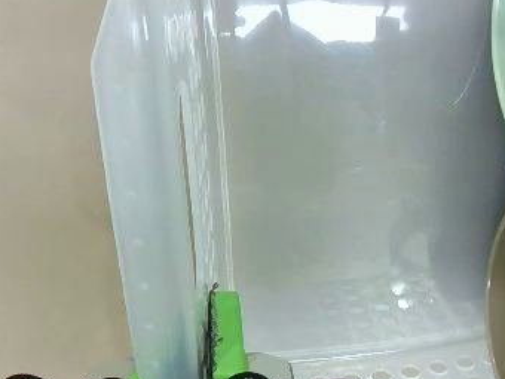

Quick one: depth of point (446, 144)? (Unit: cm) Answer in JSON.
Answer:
{"estimate_cm": 18.5}
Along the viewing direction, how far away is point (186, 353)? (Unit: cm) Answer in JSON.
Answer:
{"estimate_cm": 10.9}
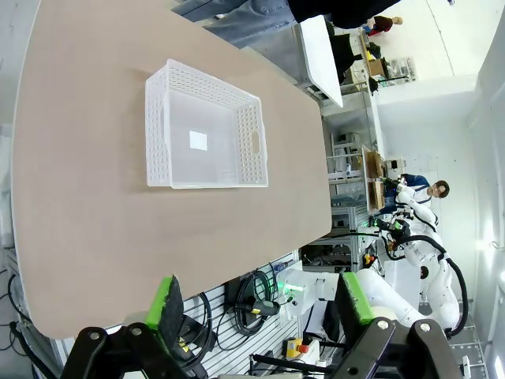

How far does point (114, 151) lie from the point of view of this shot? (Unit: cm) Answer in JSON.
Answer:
{"estimate_cm": 40.9}
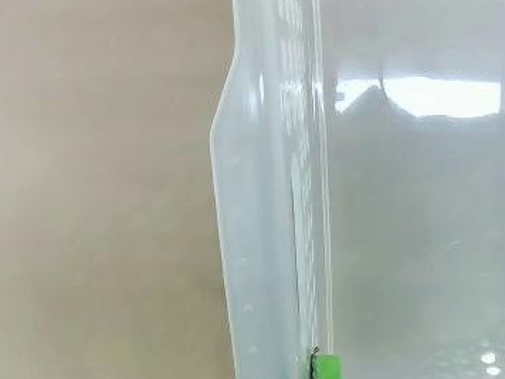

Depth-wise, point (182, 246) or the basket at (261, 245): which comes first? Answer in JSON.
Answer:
{"estimate": "basket at (261, 245)"}
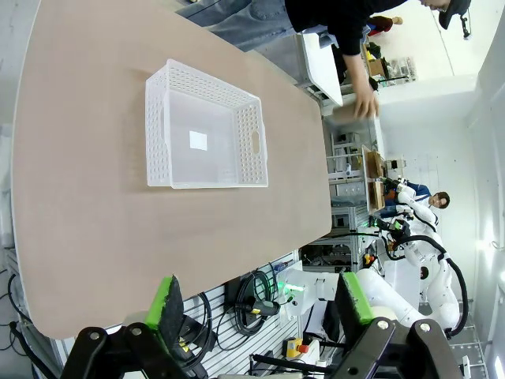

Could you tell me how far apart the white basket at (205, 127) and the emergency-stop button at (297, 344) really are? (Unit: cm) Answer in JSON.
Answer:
{"estimate_cm": 97.3}
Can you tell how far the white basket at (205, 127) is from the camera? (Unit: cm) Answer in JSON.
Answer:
{"estimate_cm": 58.9}
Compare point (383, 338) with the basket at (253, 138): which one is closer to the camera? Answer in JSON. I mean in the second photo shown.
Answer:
{"estimate": "point (383, 338)"}
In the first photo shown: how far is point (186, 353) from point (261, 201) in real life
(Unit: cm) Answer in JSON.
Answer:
{"estimate_cm": 8.9}
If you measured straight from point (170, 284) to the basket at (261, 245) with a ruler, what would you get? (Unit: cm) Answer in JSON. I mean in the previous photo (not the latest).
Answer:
{"estimate_cm": 11.3}
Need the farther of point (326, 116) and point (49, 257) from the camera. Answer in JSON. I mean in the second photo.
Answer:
{"estimate": "point (326, 116)"}
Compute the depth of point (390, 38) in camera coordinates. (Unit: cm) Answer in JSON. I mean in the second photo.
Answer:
{"estimate_cm": 410.0}
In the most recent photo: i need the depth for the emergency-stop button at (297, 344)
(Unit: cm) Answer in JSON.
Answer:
{"estimate_cm": 108.9}
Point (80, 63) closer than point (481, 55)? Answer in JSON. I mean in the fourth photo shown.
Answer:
{"estimate": true}
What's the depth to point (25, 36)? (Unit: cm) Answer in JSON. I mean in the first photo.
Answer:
{"estimate_cm": 16.7}
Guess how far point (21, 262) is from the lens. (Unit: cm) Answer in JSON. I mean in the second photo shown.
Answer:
{"estimate_cm": 27.1}
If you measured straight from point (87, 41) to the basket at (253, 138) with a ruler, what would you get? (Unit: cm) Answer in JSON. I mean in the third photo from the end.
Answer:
{"estimate_cm": 41.8}
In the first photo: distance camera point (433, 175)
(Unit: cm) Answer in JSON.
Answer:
{"estimate_cm": 19.0}
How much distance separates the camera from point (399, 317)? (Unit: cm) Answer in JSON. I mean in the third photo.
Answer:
{"estimate_cm": 17.4}
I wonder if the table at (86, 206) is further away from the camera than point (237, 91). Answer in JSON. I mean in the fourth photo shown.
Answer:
{"estimate": false}
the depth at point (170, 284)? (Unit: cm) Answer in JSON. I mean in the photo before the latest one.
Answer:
{"estimate_cm": 19.8}
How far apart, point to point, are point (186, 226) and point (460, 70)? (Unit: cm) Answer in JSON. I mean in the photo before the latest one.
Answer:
{"estimate_cm": 11.2}
